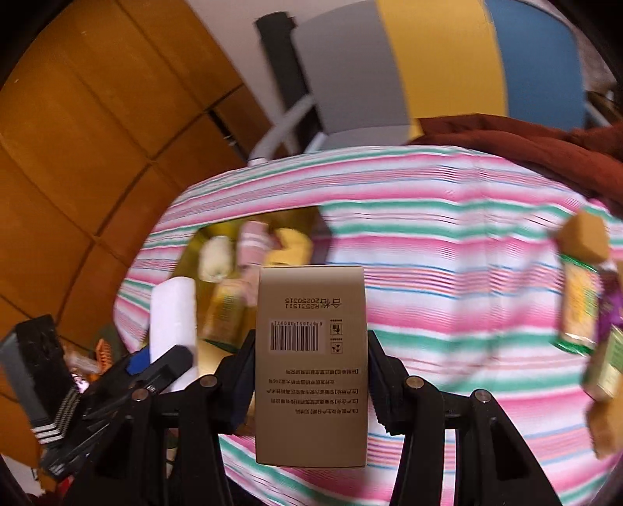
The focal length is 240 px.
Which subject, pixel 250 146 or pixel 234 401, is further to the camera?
pixel 250 146

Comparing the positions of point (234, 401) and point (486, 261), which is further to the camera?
point (486, 261)

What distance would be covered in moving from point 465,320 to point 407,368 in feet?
0.249

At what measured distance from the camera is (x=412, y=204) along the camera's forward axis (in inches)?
11.59

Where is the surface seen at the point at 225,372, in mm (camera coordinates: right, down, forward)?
(-32, 38, 81)

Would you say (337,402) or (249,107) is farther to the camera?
(249,107)

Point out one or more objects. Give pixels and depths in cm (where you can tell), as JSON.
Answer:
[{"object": "container", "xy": [203, 241]}, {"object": "green-and-yellow packet", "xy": [578, 311]}, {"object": "tan cardboard box", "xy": [312, 362], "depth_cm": 9.5}, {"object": "white slab", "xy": [173, 327], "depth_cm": 15.6}]

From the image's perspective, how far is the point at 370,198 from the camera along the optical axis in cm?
33.3

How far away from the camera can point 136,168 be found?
695 millimetres

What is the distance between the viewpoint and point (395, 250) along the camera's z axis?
27.0 centimetres

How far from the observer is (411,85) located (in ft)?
1.934

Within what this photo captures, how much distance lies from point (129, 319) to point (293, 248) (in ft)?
1.681

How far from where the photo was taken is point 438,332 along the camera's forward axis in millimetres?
208

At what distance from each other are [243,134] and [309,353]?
4.415 feet

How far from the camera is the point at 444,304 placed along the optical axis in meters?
0.220

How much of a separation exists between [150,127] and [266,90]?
745mm

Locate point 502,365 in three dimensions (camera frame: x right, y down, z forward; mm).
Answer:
(177, 86, 154)

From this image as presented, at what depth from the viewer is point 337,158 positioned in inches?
16.70
